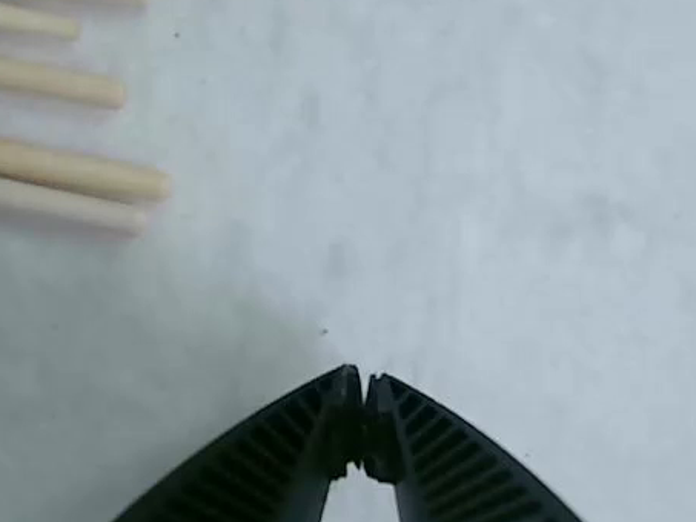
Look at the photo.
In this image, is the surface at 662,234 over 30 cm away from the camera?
no
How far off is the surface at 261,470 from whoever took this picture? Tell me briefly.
Depth: 10.3 cm.
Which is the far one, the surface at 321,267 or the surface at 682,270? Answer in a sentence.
That would be the surface at 682,270.
